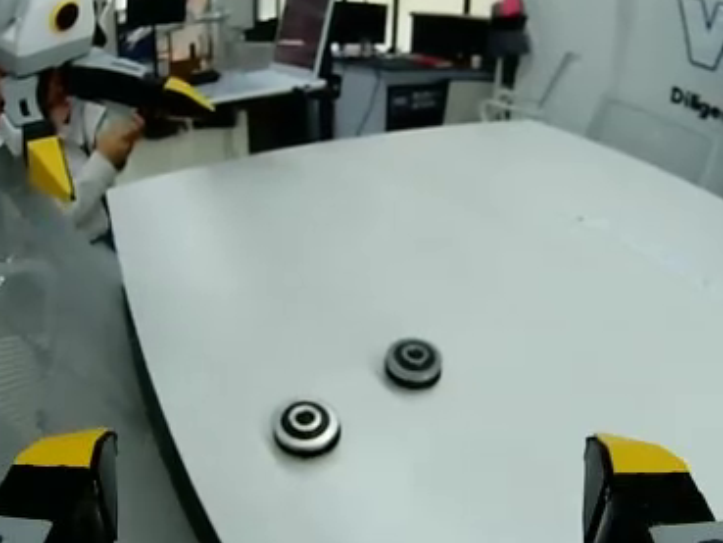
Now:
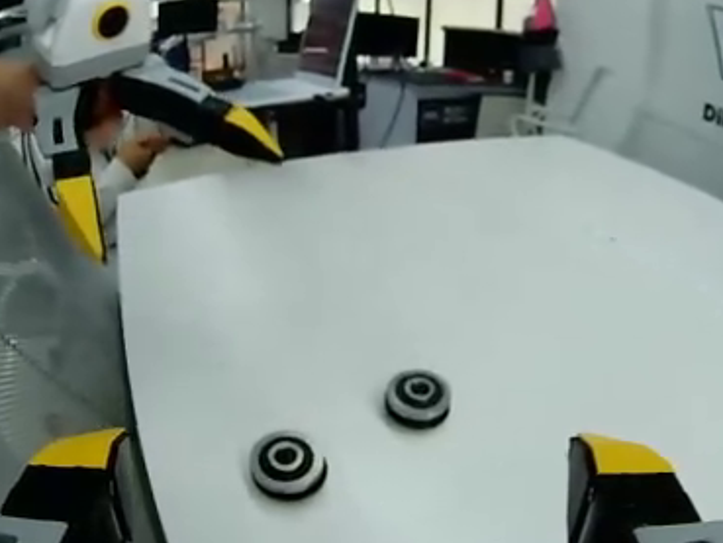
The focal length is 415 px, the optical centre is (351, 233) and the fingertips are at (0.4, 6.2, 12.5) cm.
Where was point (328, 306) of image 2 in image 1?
[323, 285]
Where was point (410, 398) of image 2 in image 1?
[407, 363]
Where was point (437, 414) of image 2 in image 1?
[431, 376]
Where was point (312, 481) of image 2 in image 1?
[328, 440]
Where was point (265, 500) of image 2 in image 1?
[287, 459]
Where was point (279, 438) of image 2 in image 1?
[297, 402]
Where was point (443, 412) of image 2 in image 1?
[436, 374]
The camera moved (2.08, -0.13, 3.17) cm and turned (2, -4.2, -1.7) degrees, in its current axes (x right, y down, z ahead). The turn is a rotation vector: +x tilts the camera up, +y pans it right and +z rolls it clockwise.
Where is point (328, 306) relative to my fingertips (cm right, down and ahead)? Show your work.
In image 1: (323, 285)
Lens distortion: small
Without the rotation = (323, 285) rotated by (-2, 4.2, 1.7) degrees = (352, 299)
Disparity in x = 352 - 328 = 24 px
Pixels from centre = 352 - 351 = 1 px
Depth = (focal length * move right - pixels from centre * move ahead) / disparity = (415 * 2.08 - 1 * 3.17) / 24 = (863.2 - 3.17) / 24 = 860.03 / 24 = 35.8 cm
Right of the camera = (x - centre x) * depth / focal length = (328 - 351) * 35.8 / 415 = -2.0 cm
Down from the camera = (y - centre y) * depth / focal length = (306 - 233) * 35.8 / 415 = 6.3 cm
Offset = (right, down, depth) - fingertips = (-2.0, 6.3, 35.8) - (0.4, 6.2, 12.5) = (-2.4, 0.1, 23.3) cm
Is that point where the fingertips would close? no
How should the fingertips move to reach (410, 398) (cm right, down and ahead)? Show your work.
In image 1: (407, 363)
Lens distortion: small
Without the rotation = (407, 363) rotated by (-2, 4.2, 1.7) degrees = (435, 383)
Disparity in x = 435 - 410 = 25 px
Pixels from centre = 435 - 351 = 84 px
Depth = (focal length * move right - pixels from centre * move ahead) / disparity = (415 * 2.08 - 84 * 3.17) / 25 = (863.2 - 266.28) / 25 = 596.92 / 25 = 23.9 cm
Right of the camera ~ 3.6 cm
Down from the camera ~ 10.1 cm
Offset = (right, down, depth) - fingertips = (3.6, 10.1, 23.9) - (0.4, 6.2, 12.5) = (3.2, 3.9, 11.4) cm
Is that point where the fingertips would close? no
